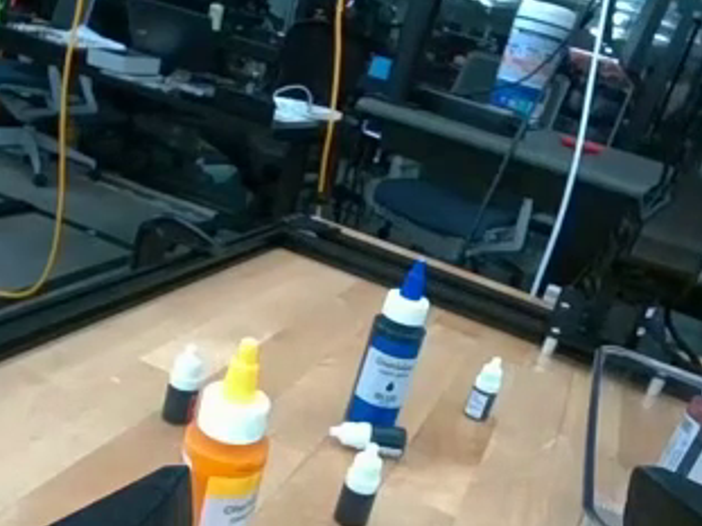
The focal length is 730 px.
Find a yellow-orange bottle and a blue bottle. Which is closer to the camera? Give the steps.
Yellow-orange bottle: pixel (224, 439), depth ≈ 29.2 cm
Blue bottle: pixel (396, 339), depth ≈ 45.0 cm
Depths: 29.2 < 45.0
Answer: yellow-orange bottle
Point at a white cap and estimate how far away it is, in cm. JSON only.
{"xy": [366, 472], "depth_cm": 39.7}
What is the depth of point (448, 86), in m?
1.258
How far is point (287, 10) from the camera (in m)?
2.910
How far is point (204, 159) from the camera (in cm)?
353.7
